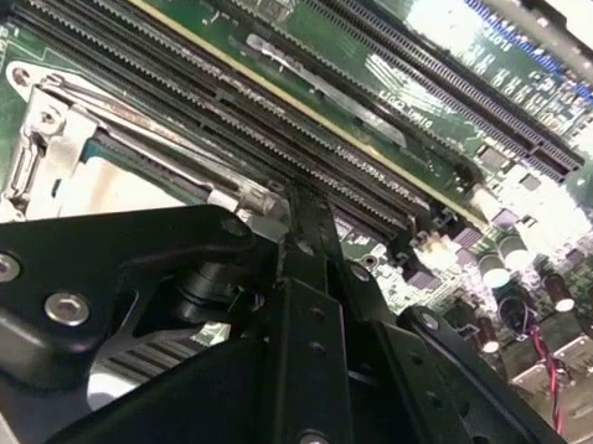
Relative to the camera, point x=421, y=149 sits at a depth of 14.5 cm.
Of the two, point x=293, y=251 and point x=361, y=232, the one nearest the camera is point x=293, y=251.
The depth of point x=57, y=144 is 15.0 cm.
